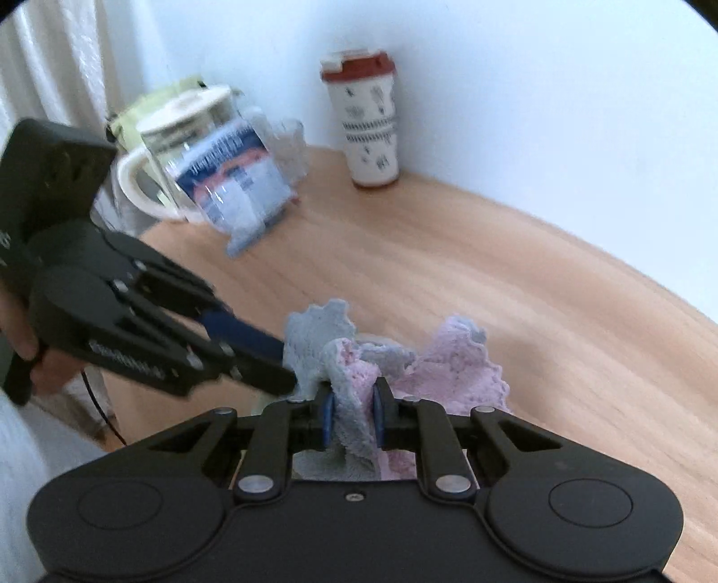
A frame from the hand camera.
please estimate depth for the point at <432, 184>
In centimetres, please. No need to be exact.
43 cm.
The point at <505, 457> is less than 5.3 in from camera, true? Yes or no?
Yes.
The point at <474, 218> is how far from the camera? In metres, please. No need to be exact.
0.37 m.
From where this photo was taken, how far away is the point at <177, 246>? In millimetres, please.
445 mm.
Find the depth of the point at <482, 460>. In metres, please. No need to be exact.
0.08 m.
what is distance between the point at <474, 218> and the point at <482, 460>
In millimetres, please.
349 mm.
